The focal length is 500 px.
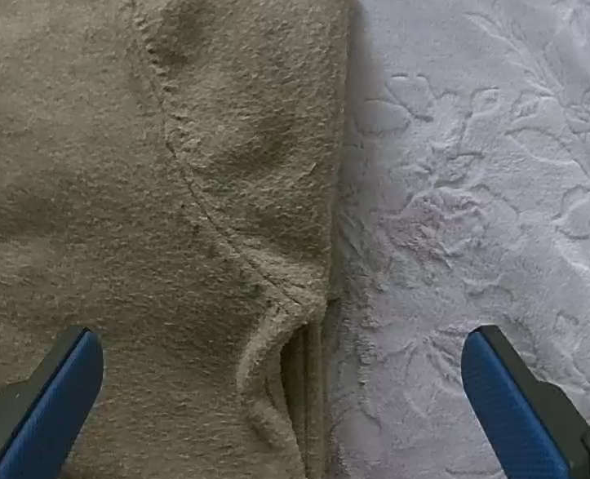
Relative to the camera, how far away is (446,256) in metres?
0.212

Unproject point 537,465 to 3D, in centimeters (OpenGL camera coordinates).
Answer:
(4.3, -4.1, -7.6)

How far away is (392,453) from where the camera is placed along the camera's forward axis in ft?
0.697

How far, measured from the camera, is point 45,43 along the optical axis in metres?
0.193

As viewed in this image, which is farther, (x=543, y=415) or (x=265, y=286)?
(x=265, y=286)

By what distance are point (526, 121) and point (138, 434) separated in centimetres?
21.8

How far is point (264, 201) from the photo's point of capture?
182 millimetres

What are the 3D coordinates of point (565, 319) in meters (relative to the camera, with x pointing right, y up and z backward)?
(0.123, -0.039, -0.204)

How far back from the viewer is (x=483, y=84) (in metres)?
0.212

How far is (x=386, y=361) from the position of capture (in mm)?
214

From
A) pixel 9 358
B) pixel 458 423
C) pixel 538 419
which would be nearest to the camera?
pixel 538 419

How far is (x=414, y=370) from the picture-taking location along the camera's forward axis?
213 mm

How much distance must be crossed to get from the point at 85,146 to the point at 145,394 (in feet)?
0.336

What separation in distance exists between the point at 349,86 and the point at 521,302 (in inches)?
4.87

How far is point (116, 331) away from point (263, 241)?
2.73 inches

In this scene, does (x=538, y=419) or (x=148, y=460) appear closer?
(x=538, y=419)

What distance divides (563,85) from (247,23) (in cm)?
15.2

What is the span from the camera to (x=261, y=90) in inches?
7.00

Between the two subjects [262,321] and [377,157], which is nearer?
[262,321]

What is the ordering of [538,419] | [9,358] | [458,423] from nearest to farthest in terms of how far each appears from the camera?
[538,419], [9,358], [458,423]

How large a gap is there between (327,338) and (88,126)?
0.440 ft

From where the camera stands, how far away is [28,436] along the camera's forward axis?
0.076m

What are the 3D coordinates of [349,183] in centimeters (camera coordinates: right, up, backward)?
(2.4, 2.4, -21.6)
